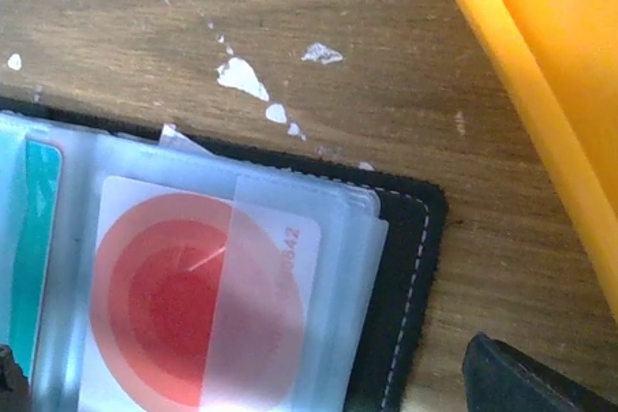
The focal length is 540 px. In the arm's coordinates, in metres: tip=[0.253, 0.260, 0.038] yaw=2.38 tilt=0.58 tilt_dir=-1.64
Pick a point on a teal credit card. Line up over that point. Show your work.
Teal credit card: at (37, 229)
Going straight down, the gripper lands at: (276, 346)
Error right in the image ≈ -0.060 m
Error up in the image ≈ 0.023 m
Image right, in the arm's axes = (cos(yaw), sin(yaw)) = (cos(2.38), sin(2.38)) = (-0.724, 0.690)
Image up, in the arm's axes = (-sin(yaw), cos(yaw)) = (-0.690, -0.724)
Move = error right · image right + error up · image up = -0.060 · (-0.724, 0.690) + 0.023 · (-0.690, -0.724) = (0.028, -0.058) m
New position = tip + move = (0.253, 0.260) + (0.028, -0.058) = (0.281, 0.202) m
Length of the move = √(0.028² + (-0.058)²) = 0.064 m
Lined up before the move (within 0.02 m)? 0.064 ≥ 0.02, so no
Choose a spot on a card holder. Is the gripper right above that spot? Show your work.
Card holder: at (412, 270)
Going straight down, the gripper lands at: (276, 346)
Error right in the image ≈ 0.027 m
Error up in the image ≈ 0.016 m
Image right, in the arm's axes = (cos(yaw), sin(yaw)) = (cos(2.38), sin(2.38)) = (-0.724, 0.690)
Image up, in the arm's axes = (-sin(yaw), cos(yaw)) = (-0.690, -0.724)
Move = error right · image right + error up · image up = 0.027 · (-0.724, 0.690) + 0.016 · (-0.690, -0.724) = (-0.031, 0.007) m
New position = tip + move = (0.253, 0.260) + (-0.031, 0.007) = (0.222, 0.267) m
Length of the move = √((-0.031)² + 0.007²) = 0.032 m
Lined up (within 0.02 m)? 0.032 ≥ 0.02, so no
